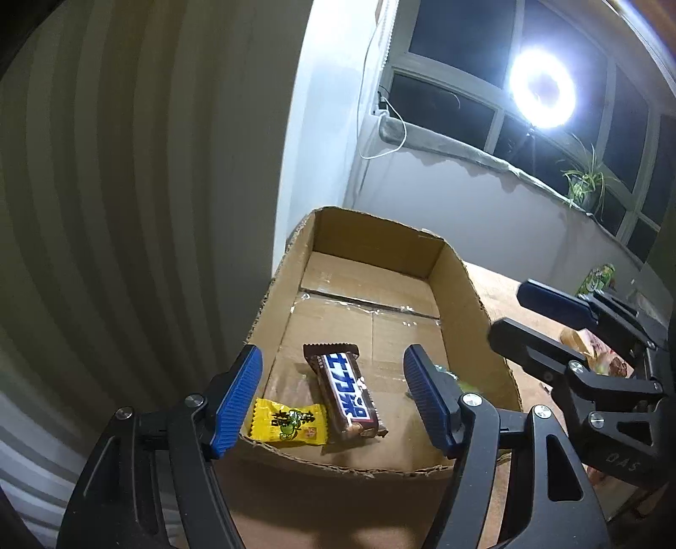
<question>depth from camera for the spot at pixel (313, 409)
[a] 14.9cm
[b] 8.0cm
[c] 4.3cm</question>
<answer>[a] 14.9cm</answer>
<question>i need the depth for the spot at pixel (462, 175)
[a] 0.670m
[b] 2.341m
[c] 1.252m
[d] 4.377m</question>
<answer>[a] 0.670m</answer>
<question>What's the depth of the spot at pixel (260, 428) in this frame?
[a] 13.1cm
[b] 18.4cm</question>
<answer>[a] 13.1cm</answer>
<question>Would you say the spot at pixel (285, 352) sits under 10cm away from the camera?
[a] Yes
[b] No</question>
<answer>[b] No</answer>
